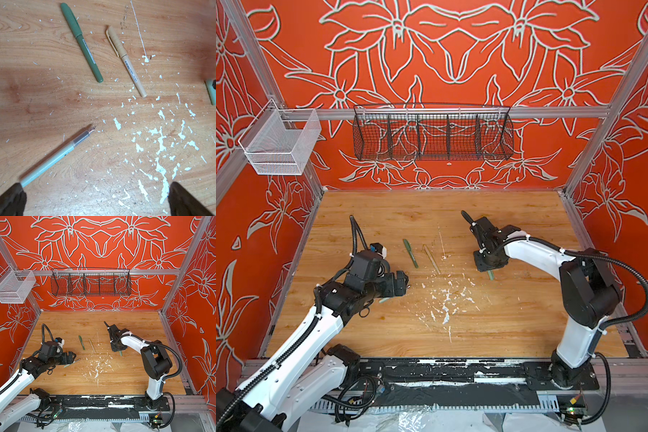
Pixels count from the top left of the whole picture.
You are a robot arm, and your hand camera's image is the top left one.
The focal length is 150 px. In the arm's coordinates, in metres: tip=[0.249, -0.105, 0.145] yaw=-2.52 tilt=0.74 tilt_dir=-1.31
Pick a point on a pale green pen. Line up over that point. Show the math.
Pale green pen: pixel (56, 157)
Going straight down, the gripper lands at: (64, 162)
Gap right in the picture ≈ -0.014 m
Gap up in the picture ≈ 0.009 m
Picture right, in the arm's axes = (cos(yaw), sin(yaw)) = (cos(-2.52), sin(-2.52)) = (-0.813, -0.582)
Picture up, in the arm's axes = (-sin(yaw), cos(yaw)) = (0.582, -0.813)
Move = gap right × picture right + gap up × picture up = -0.014 × (-0.813, -0.582) + 0.009 × (0.582, -0.813) = (0.017, 0.001) m
Goal = tip + move = (0.249, -0.105) + (0.017, 0.001) = (0.266, -0.104) m
Distance to move = √(0.017² + 0.001²) = 0.017 m
Lined up before moving (within 0.02 m)? 0.017 < 0.02, so yes
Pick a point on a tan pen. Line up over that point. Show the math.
Tan pen: pixel (127, 61)
Going straight down, the gripper lands at: (64, 162)
Gap right in the picture ≈ 0.105 m
Gap up in the picture ≈ 0.161 m
Picture right, in the arm's axes = (cos(yaw), sin(yaw)) = (cos(-2.52), sin(-2.52)) = (-0.813, -0.582)
Picture up, in the arm's axes = (-sin(yaw), cos(yaw)) = (0.582, -0.813)
Move = gap right × picture right + gap up × picture up = 0.105 × (-0.813, -0.582) + 0.161 × (0.582, -0.813) = (0.008, -0.192) m
Goal = tip + move = (0.249, -0.105) + (0.008, -0.192) = (0.257, -0.297) m
Distance to move = √(0.008² + (-0.192)²) = 0.192 m
Lined up before moving (within 0.02 m)? 0.192 ≥ 0.02, so no
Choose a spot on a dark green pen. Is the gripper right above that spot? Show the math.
Dark green pen: pixel (80, 42)
Going straight down, the gripper lands at: (64, 162)
Gap right in the picture ≈ 0.018 m
Gap up in the picture ≈ 0.180 m
Picture right, in the arm's axes = (cos(yaw), sin(yaw)) = (cos(-2.52), sin(-2.52)) = (-0.813, -0.582)
Picture up, in the arm's axes = (-sin(yaw), cos(yaw)) = (0.582, -0.813)
Move = gap right × picture right + gap up × picture up = 0.018 × (-0.813, -0.582) + 0.180 × (0.582, -0.813) = (0.090, -0.157) m
Goal = tip + move = (0.249, -0.105) + (0.090, -0.157) = (0.339, -0.262) m
Distance to move = √(0.090² + (-0.157)²) = 0.181 m
Lined up (within 0.02 m)? 0.181 ≥ 0.02, so no
